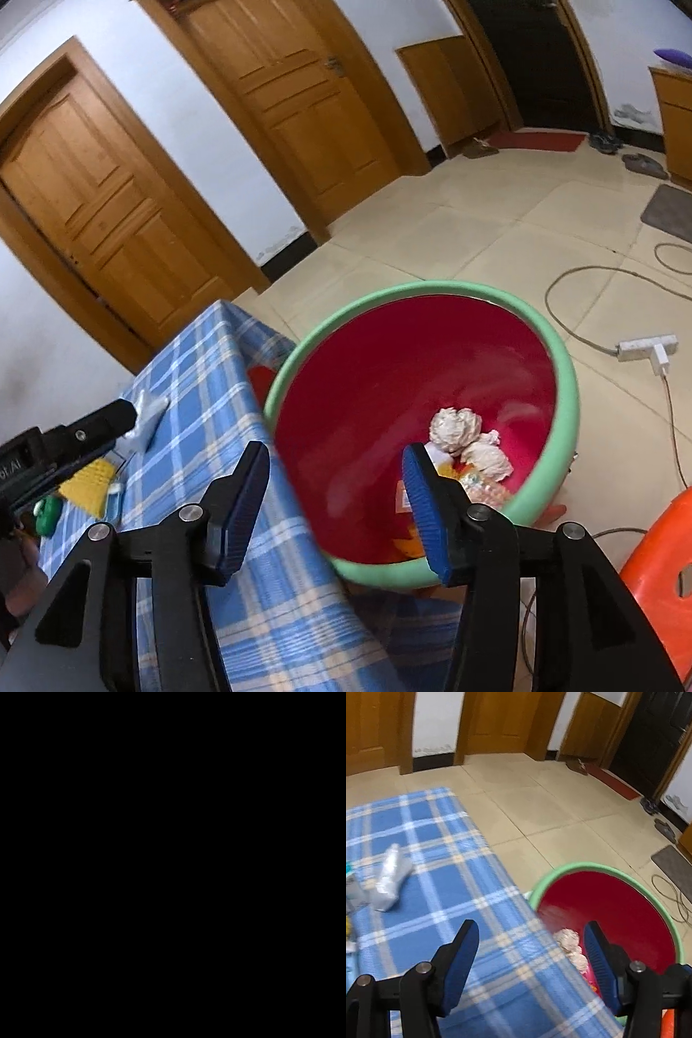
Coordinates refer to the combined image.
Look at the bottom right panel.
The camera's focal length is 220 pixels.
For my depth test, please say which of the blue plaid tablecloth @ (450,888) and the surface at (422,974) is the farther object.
the blue plaid tablecloth @ (450,888)
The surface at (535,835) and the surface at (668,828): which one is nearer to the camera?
the surface at (535,835)
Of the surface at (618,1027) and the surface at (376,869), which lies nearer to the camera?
the surface at (618,1027)
